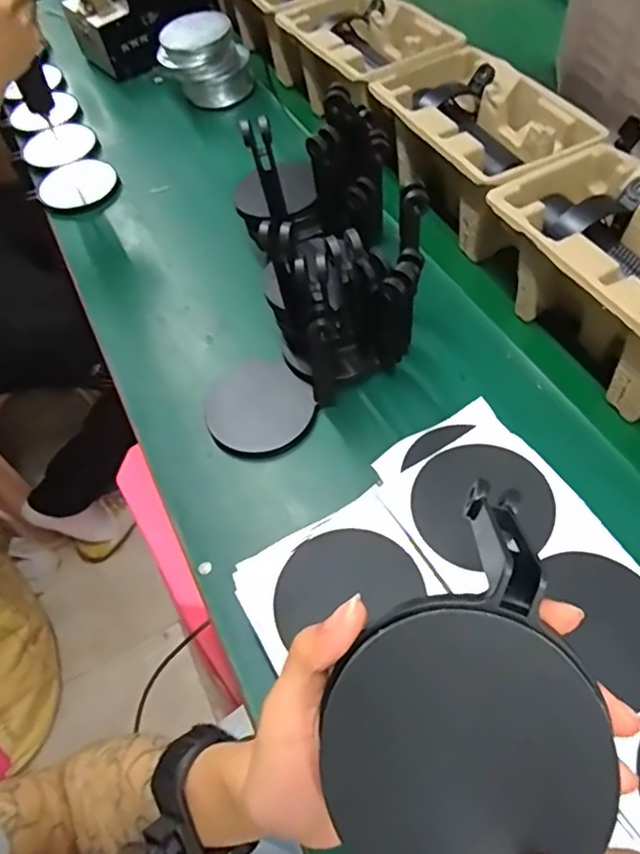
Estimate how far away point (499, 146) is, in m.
0.59
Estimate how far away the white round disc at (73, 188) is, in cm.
76.3
